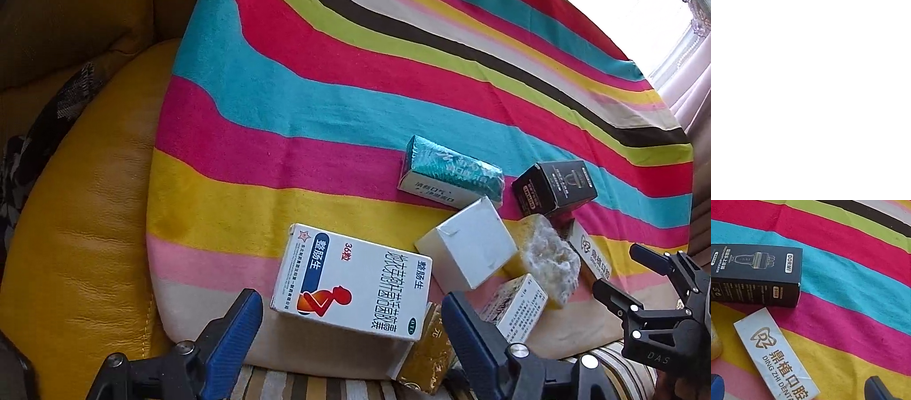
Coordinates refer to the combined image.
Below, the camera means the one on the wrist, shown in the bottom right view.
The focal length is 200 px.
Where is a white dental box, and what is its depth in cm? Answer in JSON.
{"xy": [775, 359], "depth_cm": 14.1}
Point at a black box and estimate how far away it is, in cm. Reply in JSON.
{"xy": [753, 275], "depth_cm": 14.2}
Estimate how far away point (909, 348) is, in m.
0.173
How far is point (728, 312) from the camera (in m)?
0.171
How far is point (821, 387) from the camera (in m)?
0.151
